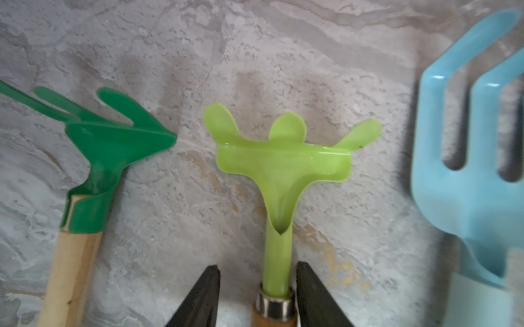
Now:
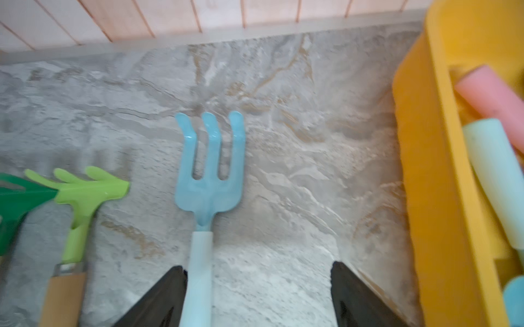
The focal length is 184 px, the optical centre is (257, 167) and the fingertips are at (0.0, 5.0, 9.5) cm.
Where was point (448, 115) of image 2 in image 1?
out of view
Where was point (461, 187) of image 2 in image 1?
out of view
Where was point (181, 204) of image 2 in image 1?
[429, 217]
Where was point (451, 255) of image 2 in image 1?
out of view
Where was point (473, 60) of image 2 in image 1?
out of view
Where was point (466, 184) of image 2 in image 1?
out of view
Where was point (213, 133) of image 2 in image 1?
[490, 82]
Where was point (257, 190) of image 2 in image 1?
out of view
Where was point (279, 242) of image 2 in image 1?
out of view
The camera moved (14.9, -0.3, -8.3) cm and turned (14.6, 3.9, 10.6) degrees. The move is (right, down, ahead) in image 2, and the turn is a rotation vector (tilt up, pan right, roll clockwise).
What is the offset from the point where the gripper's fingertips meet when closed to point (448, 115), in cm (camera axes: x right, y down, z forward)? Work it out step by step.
In image 1: out of view, so can't triangulate
Depth ≈ 11.1 cm
Right of the camera ≈ 11.6 cm
Down from the camera ≈ -2.9 cm
From the fingertips = (right, down, depth) - fingertips = (11.6, -2.9, 11.1) - (0.0, 5.0, 9.5) = (11.6, -7.9, 1.6) cm
Between the fingers? no
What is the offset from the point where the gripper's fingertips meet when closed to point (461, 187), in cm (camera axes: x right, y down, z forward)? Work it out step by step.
In image 1: out of view, so can't triangulate
Depth ≈ 10.0 cm
Right of the camera = (x - centre x) × depth / focal length = (461 - 257) × 10.0 / 184 = 11.1 cm
Down from the camera = (y - centre y) × depth / focal length = (187 - 167) × 10.0 / 184 = 1.1 cm
From the fingertips = (right, down, depth) - fingertips = (11.1, 1.1, 10.0) - (0.0, 5.0, 9.5) = (11.1, -3.9, 0.5) cm
Between the fingers? no
